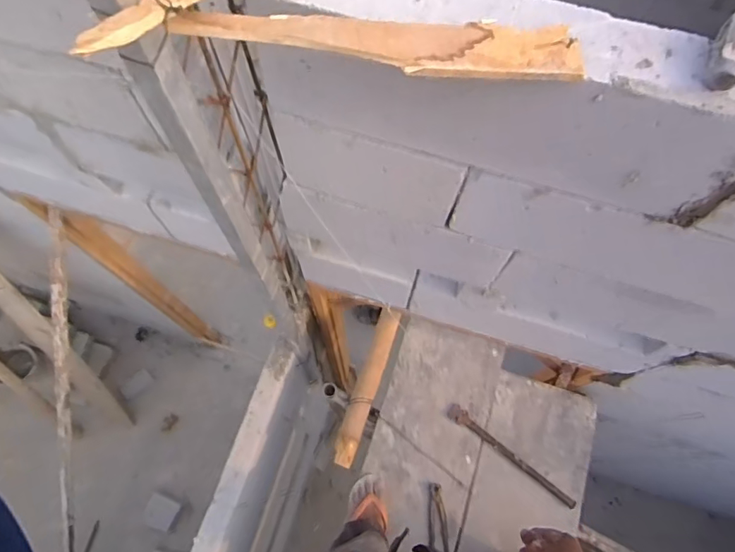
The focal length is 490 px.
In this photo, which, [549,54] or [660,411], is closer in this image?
[549,54]

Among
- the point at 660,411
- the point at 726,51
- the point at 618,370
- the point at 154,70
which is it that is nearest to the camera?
the point at 154,70

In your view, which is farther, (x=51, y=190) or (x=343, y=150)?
(x=51, y=190)

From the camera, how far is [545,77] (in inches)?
19.99

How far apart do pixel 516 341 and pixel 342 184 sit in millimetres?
753

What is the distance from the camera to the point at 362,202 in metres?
0.920

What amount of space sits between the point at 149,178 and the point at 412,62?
0.936 m

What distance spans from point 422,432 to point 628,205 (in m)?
0.996

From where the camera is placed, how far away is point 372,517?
1.360 m

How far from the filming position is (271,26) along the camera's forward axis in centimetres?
47.7

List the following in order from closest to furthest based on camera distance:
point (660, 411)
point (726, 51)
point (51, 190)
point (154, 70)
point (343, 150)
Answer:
point (154, 70), point (726, 51), point (343, 150), point (51, 190), point (660, 411)

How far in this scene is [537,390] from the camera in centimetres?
155.2

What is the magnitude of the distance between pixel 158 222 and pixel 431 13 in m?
1.067

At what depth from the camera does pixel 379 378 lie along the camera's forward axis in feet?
5.113

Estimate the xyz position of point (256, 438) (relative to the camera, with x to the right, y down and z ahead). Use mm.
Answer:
(-357, 523, 1591)

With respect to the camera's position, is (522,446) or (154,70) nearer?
(154,70)

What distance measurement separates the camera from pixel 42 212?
67.89 inches

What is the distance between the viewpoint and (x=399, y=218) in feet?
3.048

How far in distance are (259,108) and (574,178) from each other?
525 mm

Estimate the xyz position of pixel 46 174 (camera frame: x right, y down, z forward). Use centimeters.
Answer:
(-86.6, -27.3, 133.3)

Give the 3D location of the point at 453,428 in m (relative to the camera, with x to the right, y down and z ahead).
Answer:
(0.257, 0.458, 1.482)

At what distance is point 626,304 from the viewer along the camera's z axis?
96.3cm

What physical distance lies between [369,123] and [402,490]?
3.621 feet
